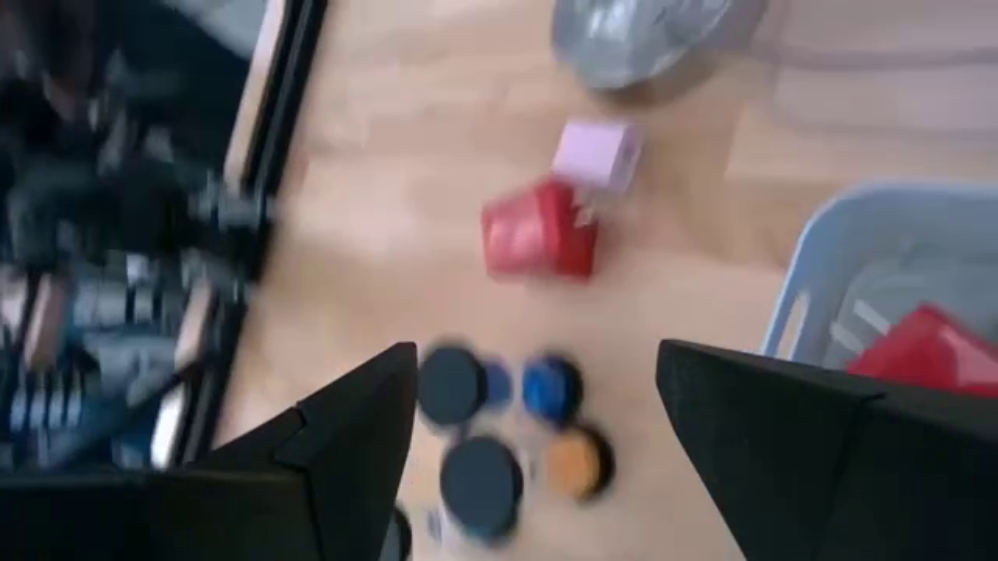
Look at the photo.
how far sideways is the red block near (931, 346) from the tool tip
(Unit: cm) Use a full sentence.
Relative to the jaws, the side-to-side position of the red block near (931, 346) is 15.6 centimetres to the right.
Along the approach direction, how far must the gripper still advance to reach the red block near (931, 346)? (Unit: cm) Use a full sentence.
The gripper's remaining advance to be level with the red block near (931, 346) is 7.5 centimetres.
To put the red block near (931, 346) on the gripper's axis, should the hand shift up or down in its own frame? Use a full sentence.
In the gripper's frame, pointing straight at the red block near (931, 346) requires the gripper to move down.
